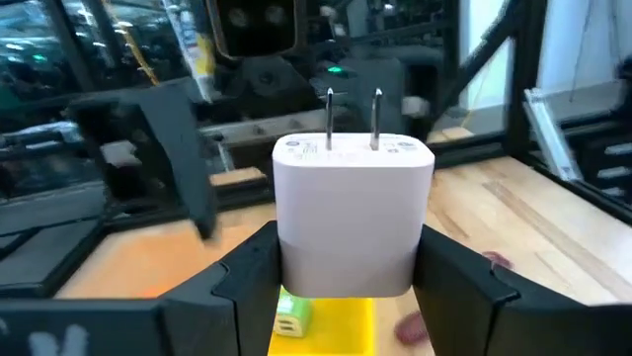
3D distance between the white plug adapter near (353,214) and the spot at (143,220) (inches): 22.1
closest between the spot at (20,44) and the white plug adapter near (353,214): white plug adapter near (353,214)
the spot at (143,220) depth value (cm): 54.3
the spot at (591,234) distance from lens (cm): 35.2
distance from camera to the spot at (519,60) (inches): 18.8
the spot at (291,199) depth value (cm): 7.6
